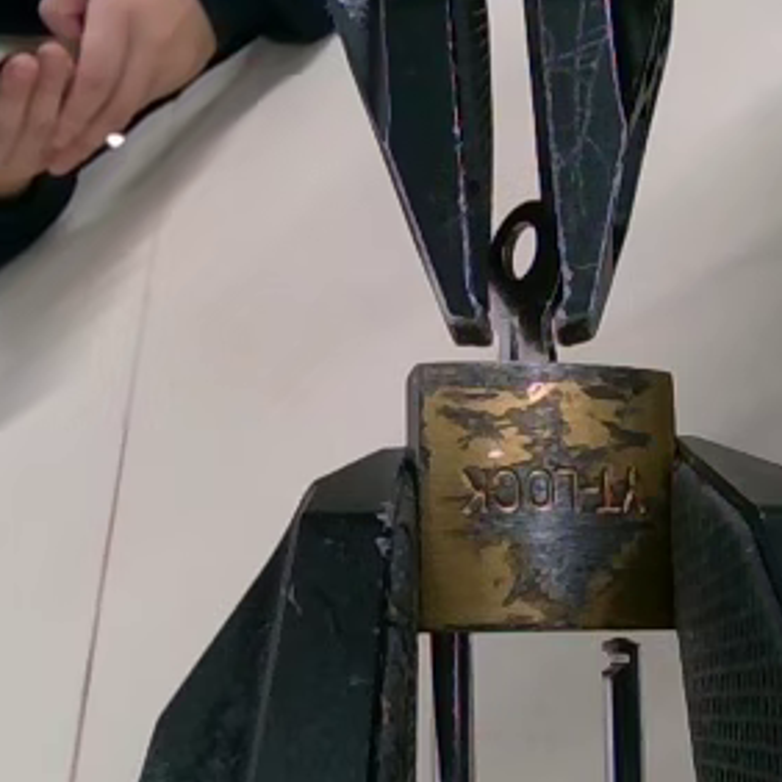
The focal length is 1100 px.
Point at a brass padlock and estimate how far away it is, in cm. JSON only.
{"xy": [542, 456], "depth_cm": 10.1}
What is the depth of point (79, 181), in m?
0.801
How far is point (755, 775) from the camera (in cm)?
7.2
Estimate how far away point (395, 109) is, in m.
0.111
